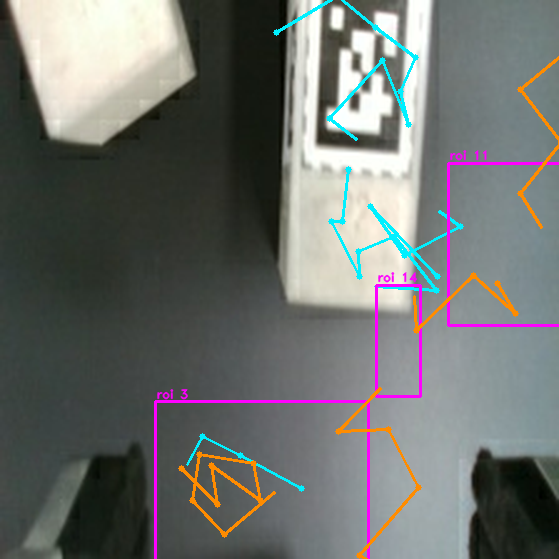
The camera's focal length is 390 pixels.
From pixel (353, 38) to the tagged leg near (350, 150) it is 1.4 cm.
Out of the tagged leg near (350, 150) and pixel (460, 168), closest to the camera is the tagged leg near (350, 150).
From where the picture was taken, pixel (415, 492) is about 13.2 cm away.
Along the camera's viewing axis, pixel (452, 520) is 13.4 cm out.
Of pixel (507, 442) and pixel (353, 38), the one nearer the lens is pixel (353, 38).
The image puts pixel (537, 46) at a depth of 12.3 cm.
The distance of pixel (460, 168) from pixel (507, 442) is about 5.5 cm.
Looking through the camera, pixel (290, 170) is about 9.2 cm away.
